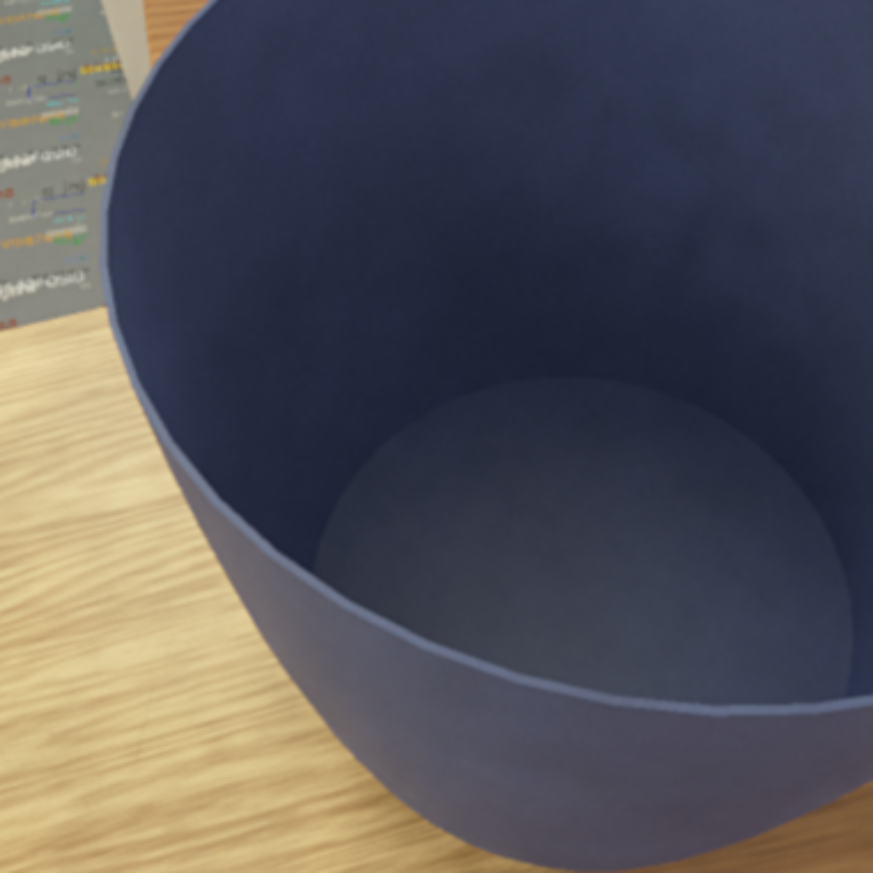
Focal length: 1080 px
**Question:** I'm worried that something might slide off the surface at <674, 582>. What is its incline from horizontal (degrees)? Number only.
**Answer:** 0

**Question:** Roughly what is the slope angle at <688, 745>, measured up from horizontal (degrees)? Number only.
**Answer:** 89

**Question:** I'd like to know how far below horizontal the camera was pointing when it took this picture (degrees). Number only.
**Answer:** 55

